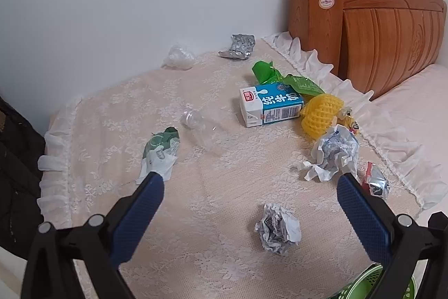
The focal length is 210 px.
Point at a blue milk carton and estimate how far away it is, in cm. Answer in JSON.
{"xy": [270, 103], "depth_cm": 36.8}
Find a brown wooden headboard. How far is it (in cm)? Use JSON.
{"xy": [374, 21], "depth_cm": 58.8}
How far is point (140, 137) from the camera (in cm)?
37.0
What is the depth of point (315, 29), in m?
0.518
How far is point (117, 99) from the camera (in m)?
0.439
